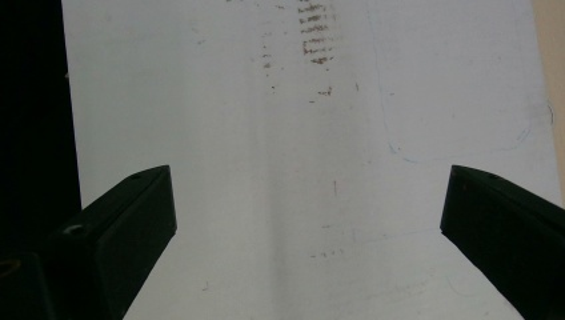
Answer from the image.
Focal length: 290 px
[INFO] the point at (x=213, y=42) range from camera: 28.4cm
[INFO] viewer distance to the point at (x=352, y=62): 30.2cm
[INFO] distance camera to the point at (x=163, y=67): 27.7cm
[INFO] distance camera to the point at (x=432, y=112): 31.1cm
[INFO] the point at (x=325, y=88) depth (from camera): 29.7cm
